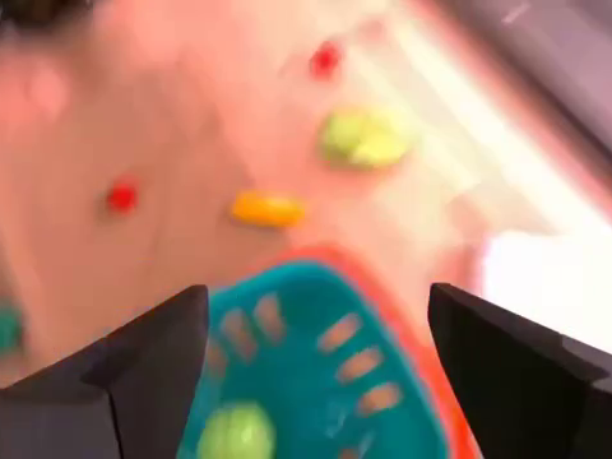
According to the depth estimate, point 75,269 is 13.7 inches from the camera.
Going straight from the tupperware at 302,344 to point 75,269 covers 8.1 inches.
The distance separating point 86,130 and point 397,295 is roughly 13.2 inches.
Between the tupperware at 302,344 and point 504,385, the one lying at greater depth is the tupperware at 302,344.
